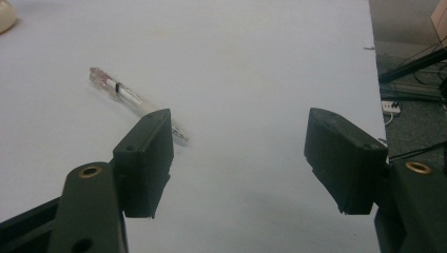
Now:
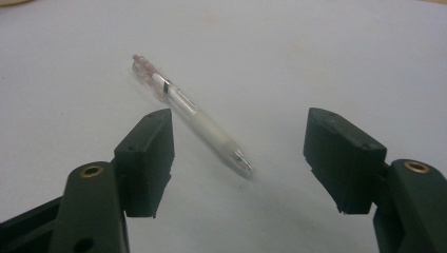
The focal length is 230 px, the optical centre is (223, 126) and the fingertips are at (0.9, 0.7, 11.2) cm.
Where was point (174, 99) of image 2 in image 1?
[125, 96]
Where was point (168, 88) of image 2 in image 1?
[118, 88]
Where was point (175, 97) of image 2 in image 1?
[125, 94]
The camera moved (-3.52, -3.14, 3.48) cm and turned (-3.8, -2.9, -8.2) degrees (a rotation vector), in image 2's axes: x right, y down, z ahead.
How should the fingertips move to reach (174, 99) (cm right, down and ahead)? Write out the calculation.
In image 1: (125, 96)
Lens distortion: small
Without the rotation = (125, 96) rotated by (3.8, 2.9, 8.2) degrees = (144, 68)
Disparity in y = 68 − 99 = -31 px
Pixels from centre = 68 − 126 = -58 px
Depth = (focal length × move down − pixels from centre × move ahead) / disparity = (230 × (-3.14) − (-58) × 3.48) / (-31) = (-722.2 − (-201.84)) / (-31) = -520.36 / (-31) = 16.8 cm
Right of the camera = (x − centre x) × depth / focal length = (174 − 223) × 16.8 / 230 = -3.6 cm
Down from the camera = (y − centre y) × depth / focal length = (99 − 126) × 16.8 / 230 = -2.0 cm
Offset = (right, down, depth) − fingertips = (-3.6, -2.0, 16.8) − (0.9, 0.7, 11.2) = (-4.5, -2.7, 5.6) cm
If I closed now, would that point be between the fingertips? no
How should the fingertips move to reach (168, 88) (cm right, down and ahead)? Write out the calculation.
In image 1: (118, 88)
Lens distortion: small
Without the rotation = (118, 88) rotated by (3.8, 2.9, 8.2) degrees = (138, 59)
Disparity in x = 138 − 168 = -30 px
Pixels from centre = 138 − 223 = -85 px
Depth = (focal length × move right − pixels from centre × move ahead) / disparity = (230 × (-3.52) − (-85) × 3.48) / (-30) = (-809.6 − (-295.8)) / (-30) = -513.8 / (-30) = 17.1 cm
Right of the camera = (x − centre x) × depth / focal length = (168 − 223) × 17.1 / 230 = -4.1 cm
Down from the camera = (y − centre y) × depth / focal length = (88 − 126) × 17.1 / 230 = -2.8 cm
Offset = (right, down, depth) − fingertips = (-4.1, -2.8, 17.1) − (0.9, 0.7, 11.2) = (-5.0, -3.5, 5.9) cm
If I closed now, would that point be between the fingertips? no
